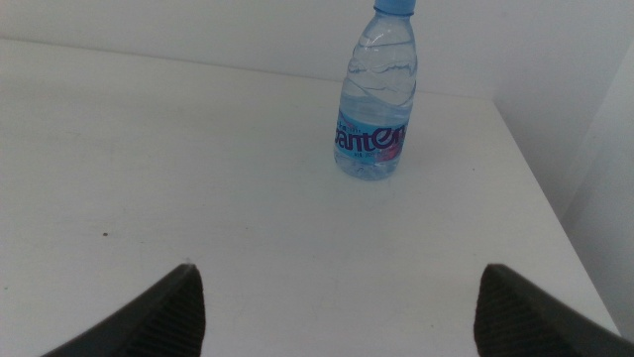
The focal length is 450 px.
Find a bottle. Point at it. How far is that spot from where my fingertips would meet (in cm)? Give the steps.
Where the fingertips would meet: at (338, 301), depth ≈ 11.9 cm
Bottle: at (379, 82), depth ≈ 38.2 cm
Ahead = object depth - fingertip depth = 38.2 - 11.9 = 26.3 cm
Right of the fingertips ≈ 5.2 cm
Down from the fingertips ≈ -11.6 cm
Total distance = sqrt(ahead^2 + right^2 + down^2) = sqrt(26.3^2 + 5.2^2 + (-11.6)^2) = 29.2 cm
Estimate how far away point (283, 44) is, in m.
0.605
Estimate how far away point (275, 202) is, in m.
0.384
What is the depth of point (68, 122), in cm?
45.5
